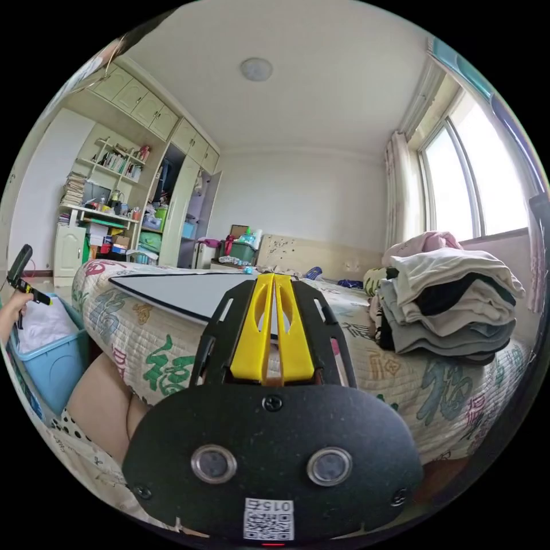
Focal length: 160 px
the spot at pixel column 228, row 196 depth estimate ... 315.6 centimetres
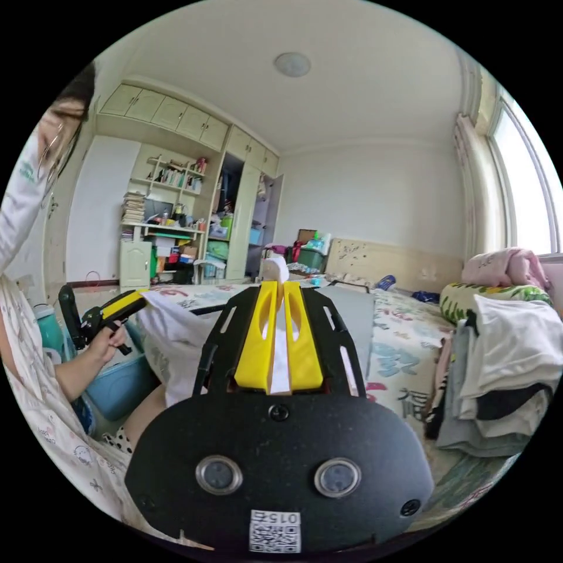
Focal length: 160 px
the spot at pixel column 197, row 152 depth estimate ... 223.5 centimetres
